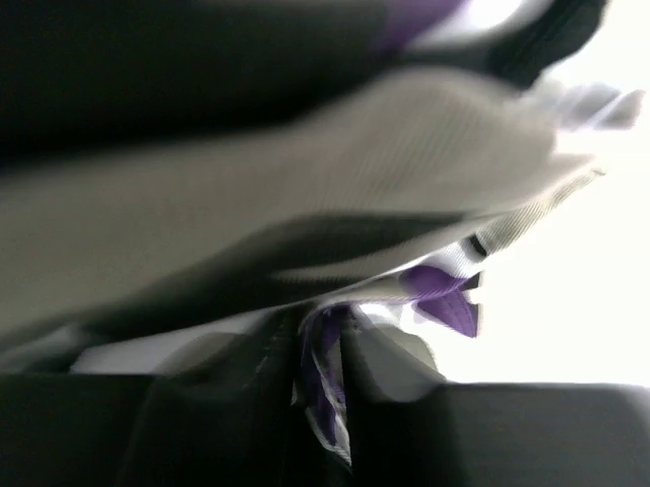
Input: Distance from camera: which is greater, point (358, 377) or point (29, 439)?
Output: Point (358, 377).
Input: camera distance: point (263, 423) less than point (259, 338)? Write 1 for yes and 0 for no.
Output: 1
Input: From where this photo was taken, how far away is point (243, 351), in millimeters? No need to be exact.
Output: 91 millimeters.
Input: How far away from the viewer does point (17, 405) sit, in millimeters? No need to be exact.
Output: 32 millimeters.
